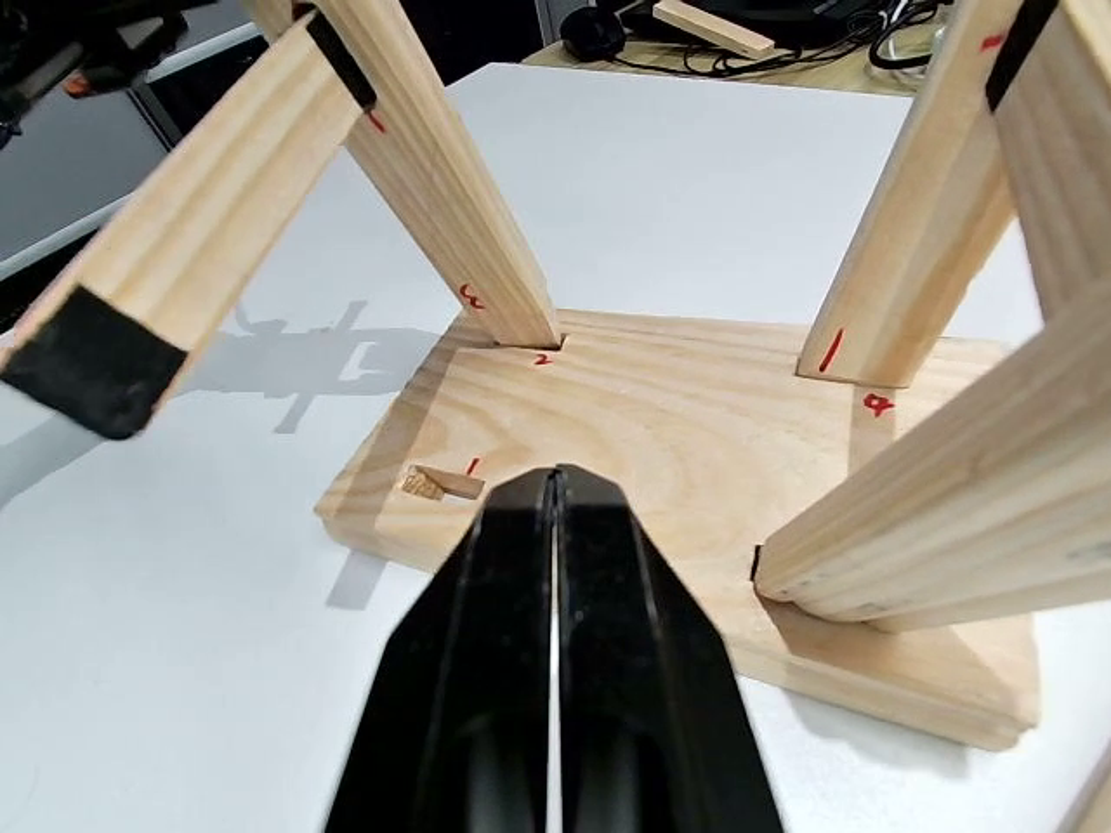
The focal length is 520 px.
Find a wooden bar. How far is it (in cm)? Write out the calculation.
Position in the image: (940, 212)
Edges: (882, 175), (1004, 230)
Size in pixels = √((1004 − 882)² + (230 − 175)²) = 134 px
Actual size ≈ 3.5 cm
Depth = focal length × actual size / size in pixels = 520 × 3.5 / 134 = 13.6 cm
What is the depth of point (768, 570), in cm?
15.0
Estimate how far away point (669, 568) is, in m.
0.071
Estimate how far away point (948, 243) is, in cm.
14.8
